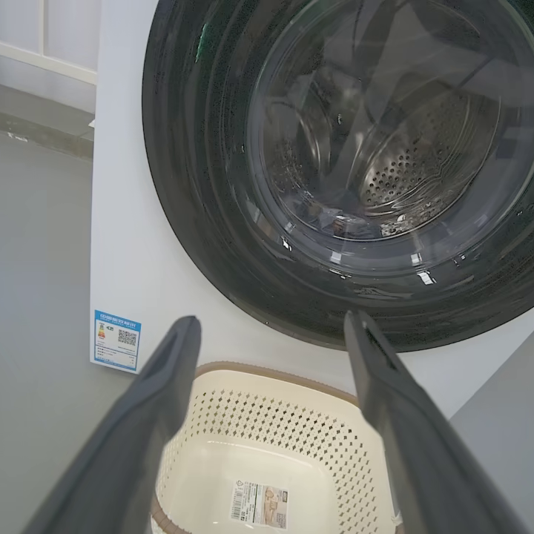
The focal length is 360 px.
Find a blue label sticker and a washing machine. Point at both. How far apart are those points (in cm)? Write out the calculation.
Blue label sticker: at (114, 328), depth ≈ 50.5 cm
Washing machine: at (384, 158), depth ≈ 39.3 cm
Difference in the image plane ≈ 40.1 cm
Depth difference = 50.5 − 39.3 = 11.2 cm
Straight-line distance = √(difference in the image plane² + depth difference²) = √(40.1² + 11.2²) = 41.6 cm
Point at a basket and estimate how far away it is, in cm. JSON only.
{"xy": [272, 468], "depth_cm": 52.3}
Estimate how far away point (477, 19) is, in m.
0.293
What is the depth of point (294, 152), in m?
0.395
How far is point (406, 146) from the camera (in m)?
0.383
